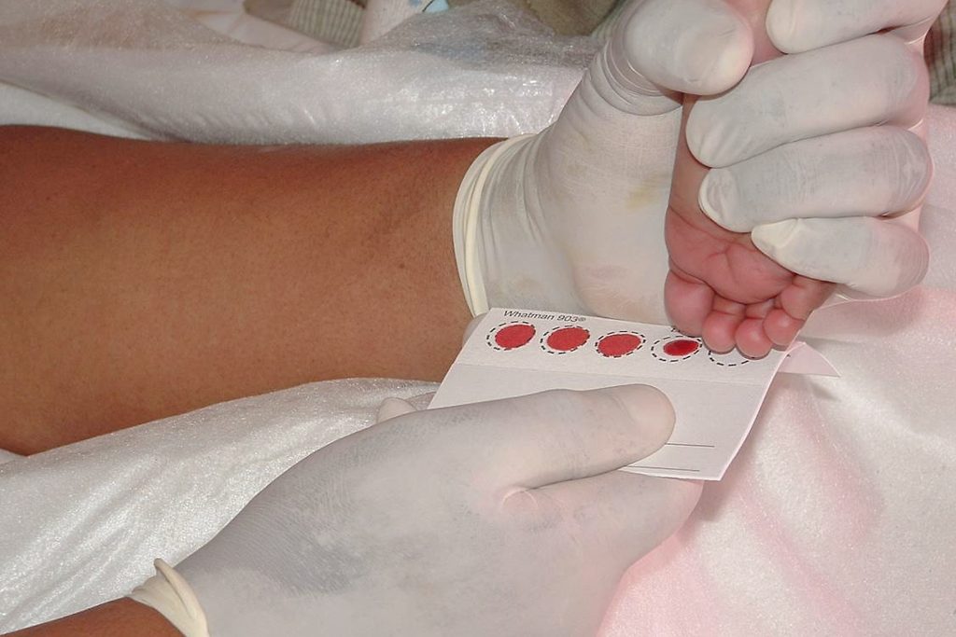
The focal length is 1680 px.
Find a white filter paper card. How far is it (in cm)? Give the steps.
Location: (627, 360)
Edge pixels: (464, 349), (834, 374)
Apparent size = sqrt((834 - 464)**2 + (374 - 349)**2) = 371 px
True size ~ 9.5 cm
Depth = focal length * true size / apparent size = 1680 * 9.5 / 371 = 43.0 cm
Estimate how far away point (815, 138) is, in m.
0.388
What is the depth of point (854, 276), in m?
0.397
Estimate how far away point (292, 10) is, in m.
0.652
